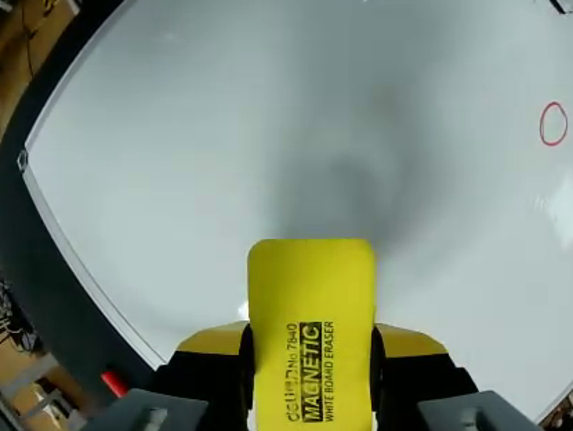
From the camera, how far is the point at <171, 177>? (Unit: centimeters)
17.9
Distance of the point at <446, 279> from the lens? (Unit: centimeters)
16.4
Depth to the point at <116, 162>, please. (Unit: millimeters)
183
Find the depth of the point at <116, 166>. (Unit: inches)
7.2
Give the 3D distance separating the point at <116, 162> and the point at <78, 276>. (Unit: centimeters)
10.7
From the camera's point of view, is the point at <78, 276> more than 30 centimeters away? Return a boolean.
False
